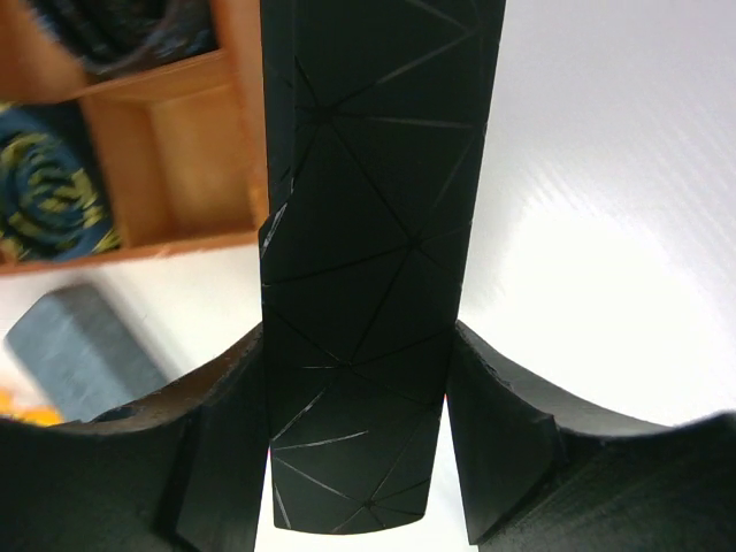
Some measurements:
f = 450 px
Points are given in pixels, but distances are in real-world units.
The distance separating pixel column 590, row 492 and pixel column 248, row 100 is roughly 204 mm.
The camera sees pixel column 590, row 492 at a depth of 56 mm.
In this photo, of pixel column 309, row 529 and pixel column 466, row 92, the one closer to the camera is pixel column 466, row 92.
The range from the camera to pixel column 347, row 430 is 137 mm.
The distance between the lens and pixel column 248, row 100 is 207 mm.
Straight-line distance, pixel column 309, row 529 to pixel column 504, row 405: 105 mm.
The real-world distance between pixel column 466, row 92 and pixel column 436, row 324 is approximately 61 mm.
